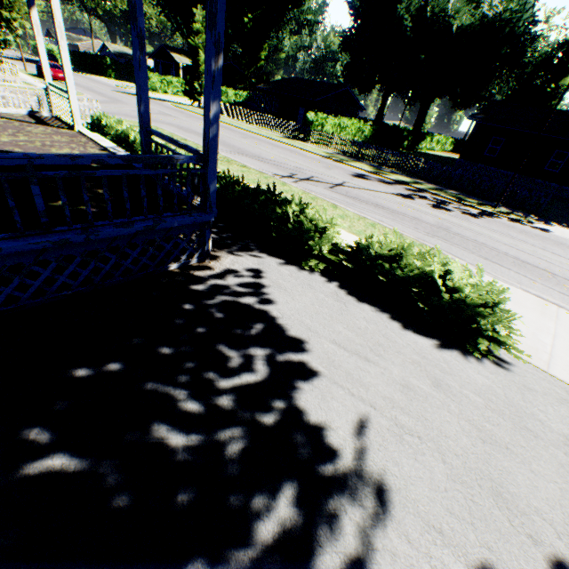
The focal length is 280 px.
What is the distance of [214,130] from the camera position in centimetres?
470

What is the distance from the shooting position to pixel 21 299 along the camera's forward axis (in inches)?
157

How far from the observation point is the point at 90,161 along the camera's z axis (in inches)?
148

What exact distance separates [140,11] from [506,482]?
9.11 meters

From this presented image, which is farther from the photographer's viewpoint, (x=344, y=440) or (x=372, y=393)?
(x=372, y=393)

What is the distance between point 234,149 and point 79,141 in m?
9.85

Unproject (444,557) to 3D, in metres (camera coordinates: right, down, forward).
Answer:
(1.44, 2.47, 2.57)

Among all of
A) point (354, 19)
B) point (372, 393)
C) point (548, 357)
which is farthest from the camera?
point (354, 19)

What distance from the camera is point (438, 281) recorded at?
545 centimetres

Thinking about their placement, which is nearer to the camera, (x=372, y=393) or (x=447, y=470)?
(x=447, y=470)

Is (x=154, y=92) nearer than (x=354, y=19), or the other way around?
(x=154, y=92)

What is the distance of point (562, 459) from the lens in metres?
3.63

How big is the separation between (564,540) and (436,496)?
1.28 metres

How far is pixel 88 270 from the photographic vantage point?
445cm

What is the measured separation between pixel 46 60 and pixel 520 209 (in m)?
24.3

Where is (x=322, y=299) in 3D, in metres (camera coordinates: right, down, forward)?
(0.75, 0.29, 5.63)

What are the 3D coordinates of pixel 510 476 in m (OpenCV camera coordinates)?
(2.64, 2.24, 3.32)

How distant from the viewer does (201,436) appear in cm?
306

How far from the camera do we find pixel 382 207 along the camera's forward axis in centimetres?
1214

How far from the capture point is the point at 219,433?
3123 millimetres

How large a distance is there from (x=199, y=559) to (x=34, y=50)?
114 metres

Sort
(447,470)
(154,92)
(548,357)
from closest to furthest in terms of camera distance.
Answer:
(447,470) → (548,357) → (154,92)

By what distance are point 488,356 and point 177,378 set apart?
5.02m
